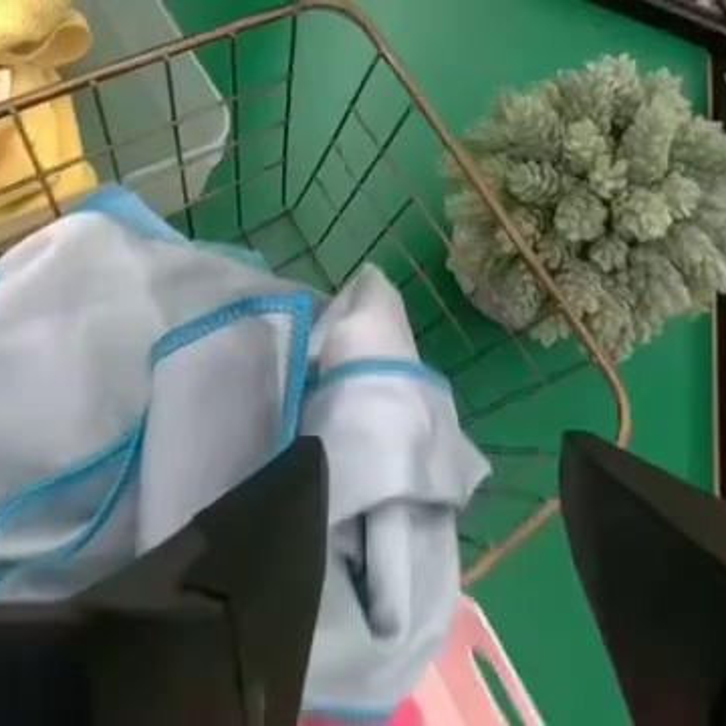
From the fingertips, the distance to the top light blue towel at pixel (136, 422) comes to 137 mm.
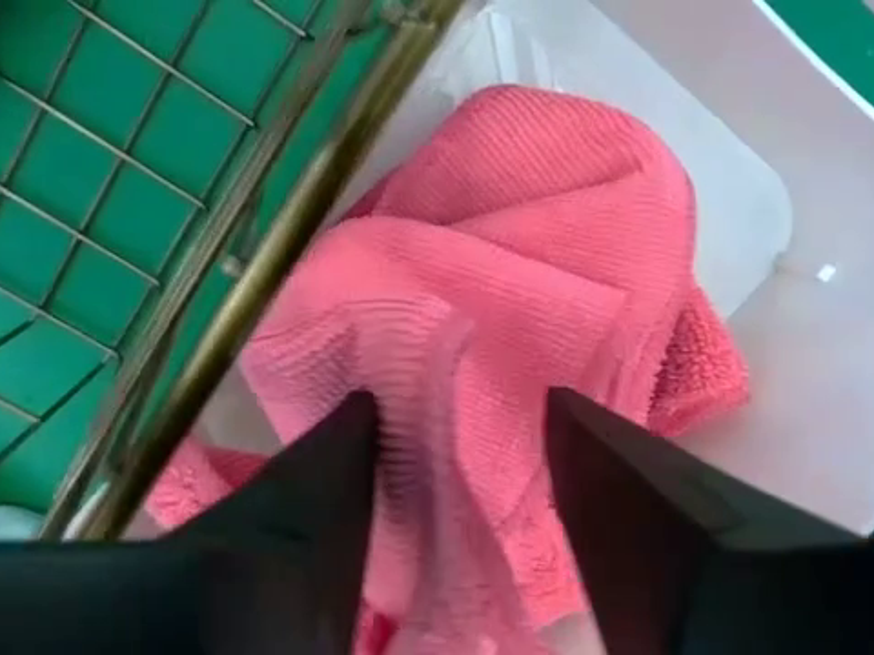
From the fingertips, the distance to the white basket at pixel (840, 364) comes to 109 mm.
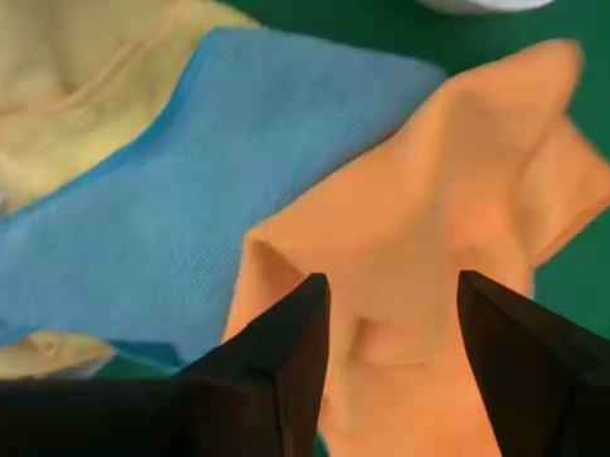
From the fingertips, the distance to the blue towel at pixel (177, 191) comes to 85 mm.
